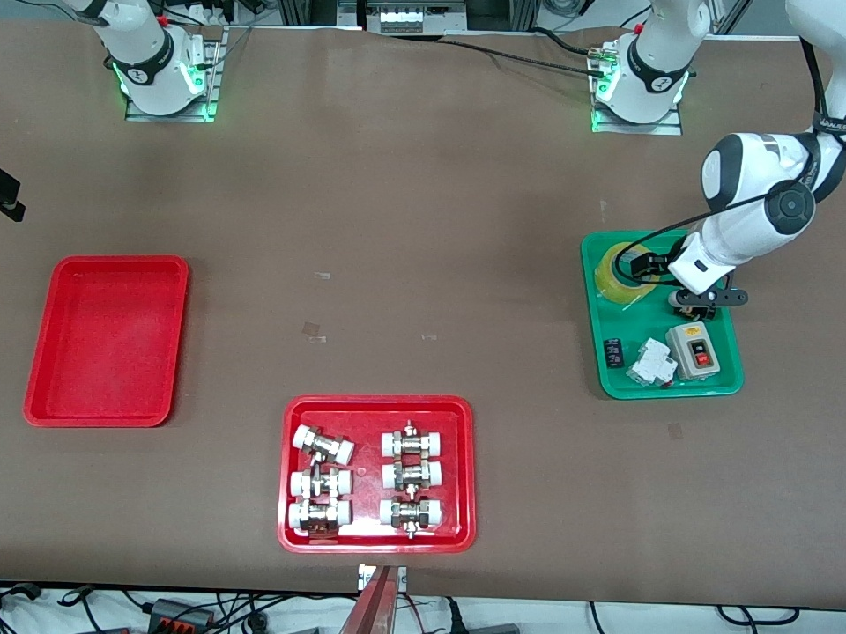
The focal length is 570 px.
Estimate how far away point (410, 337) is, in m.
1.106
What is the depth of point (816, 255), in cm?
115.8
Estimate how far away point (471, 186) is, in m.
1.214
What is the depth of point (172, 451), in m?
1.035
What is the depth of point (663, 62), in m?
1.108
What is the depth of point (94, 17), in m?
1.028
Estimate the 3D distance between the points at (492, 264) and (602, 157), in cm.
35.1
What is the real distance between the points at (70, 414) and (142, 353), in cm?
16.2
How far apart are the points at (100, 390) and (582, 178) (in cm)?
104.6
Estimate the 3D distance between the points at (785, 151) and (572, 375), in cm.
49.1
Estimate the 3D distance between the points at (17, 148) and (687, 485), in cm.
150.9
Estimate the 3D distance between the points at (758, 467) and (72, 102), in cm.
158.7
